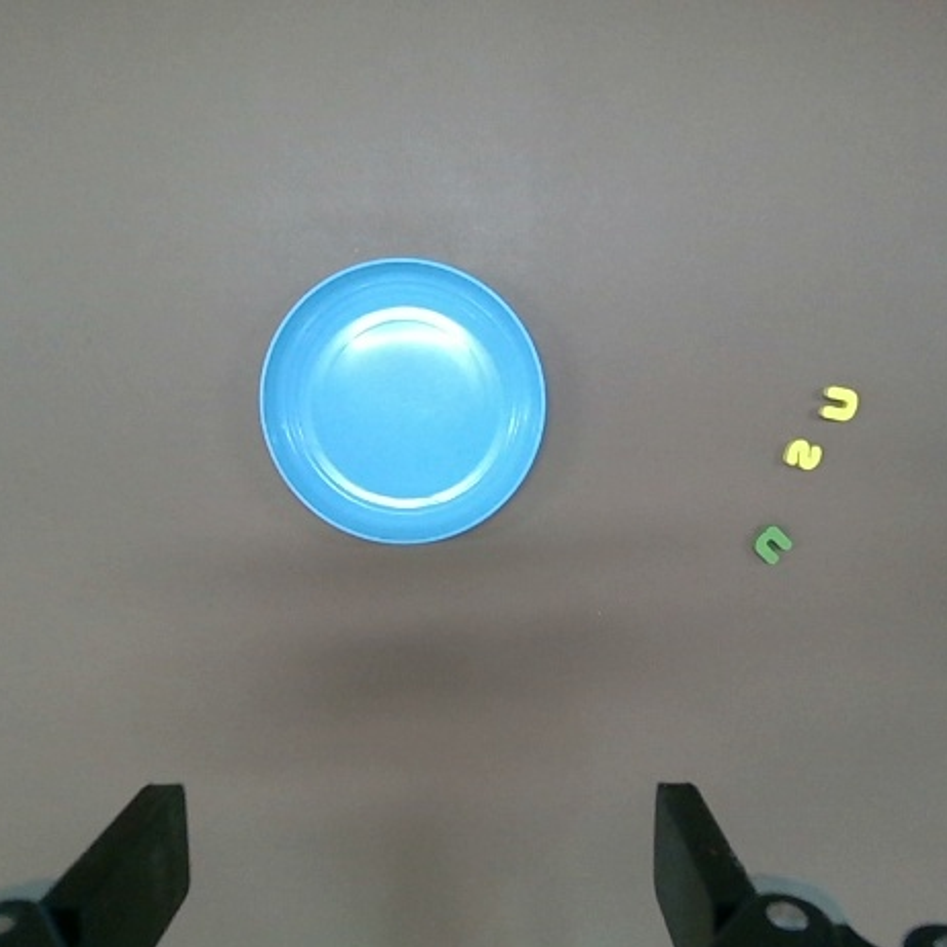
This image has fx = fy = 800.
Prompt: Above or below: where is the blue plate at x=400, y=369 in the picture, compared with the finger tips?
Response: above

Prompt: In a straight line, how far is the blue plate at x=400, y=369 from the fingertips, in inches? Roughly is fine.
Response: 17 in

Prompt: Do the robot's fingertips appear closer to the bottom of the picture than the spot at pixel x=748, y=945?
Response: no

